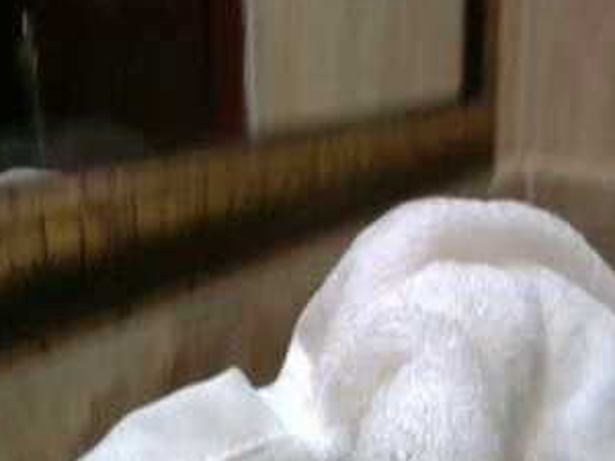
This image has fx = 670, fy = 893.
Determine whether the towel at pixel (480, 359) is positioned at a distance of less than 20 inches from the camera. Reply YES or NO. YES.
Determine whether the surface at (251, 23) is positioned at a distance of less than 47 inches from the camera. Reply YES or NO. YES.
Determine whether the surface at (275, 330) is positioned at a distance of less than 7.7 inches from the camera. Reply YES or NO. NO.
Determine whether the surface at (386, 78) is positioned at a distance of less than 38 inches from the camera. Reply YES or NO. YES.
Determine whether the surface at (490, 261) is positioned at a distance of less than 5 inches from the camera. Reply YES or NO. NO.
